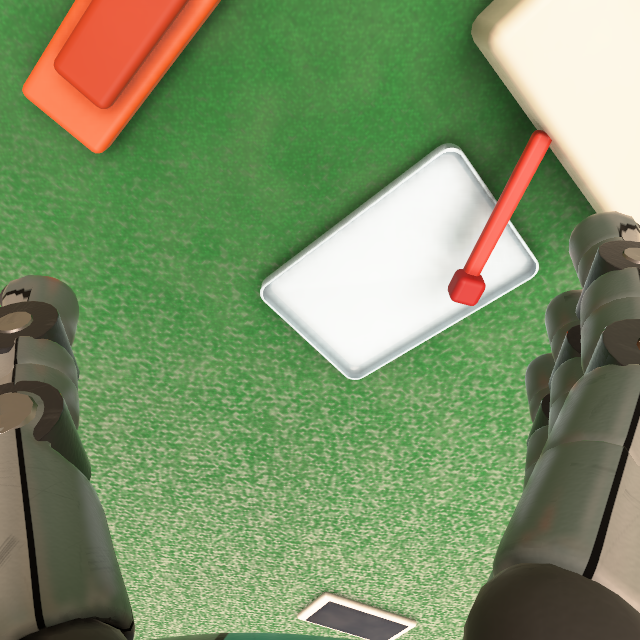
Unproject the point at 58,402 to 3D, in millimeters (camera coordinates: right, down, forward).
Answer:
(-43, 14, 83)

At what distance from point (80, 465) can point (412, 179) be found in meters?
0.266

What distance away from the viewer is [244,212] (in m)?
0.328

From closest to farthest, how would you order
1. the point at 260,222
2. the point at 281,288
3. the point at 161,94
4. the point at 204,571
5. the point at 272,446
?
1. the point at 161,94
2. the point at 260,222
3. the point at 281,288
4. the point at 272,446
5. the point at 204,571

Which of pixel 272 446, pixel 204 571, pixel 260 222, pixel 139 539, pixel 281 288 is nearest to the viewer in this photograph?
pixel 260 222

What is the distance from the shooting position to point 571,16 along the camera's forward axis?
217 millimetres

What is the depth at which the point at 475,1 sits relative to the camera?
0.844 ft

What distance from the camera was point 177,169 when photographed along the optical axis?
0.313 meters

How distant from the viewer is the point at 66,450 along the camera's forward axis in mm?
83

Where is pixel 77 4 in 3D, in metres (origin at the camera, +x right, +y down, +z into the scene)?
(-0.119, -0.154, 0.248)

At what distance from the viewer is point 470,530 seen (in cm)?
53.0

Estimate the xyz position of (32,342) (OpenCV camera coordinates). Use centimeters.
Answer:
(-5.5, 0.4, 9.7)

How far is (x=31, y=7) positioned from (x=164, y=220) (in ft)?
0.423

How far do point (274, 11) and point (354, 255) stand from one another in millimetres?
148

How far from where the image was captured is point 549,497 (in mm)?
51

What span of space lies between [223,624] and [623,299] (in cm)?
74.4

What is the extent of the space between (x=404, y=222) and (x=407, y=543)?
0.379 metres

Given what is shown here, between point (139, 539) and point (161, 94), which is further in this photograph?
point (139, 539)

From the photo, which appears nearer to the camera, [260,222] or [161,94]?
[161,94]

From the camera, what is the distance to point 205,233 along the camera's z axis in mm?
338

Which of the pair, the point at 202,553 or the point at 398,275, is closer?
the point at 398,275

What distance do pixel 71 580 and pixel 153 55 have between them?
266 millimetres

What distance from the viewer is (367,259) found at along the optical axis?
0.343m
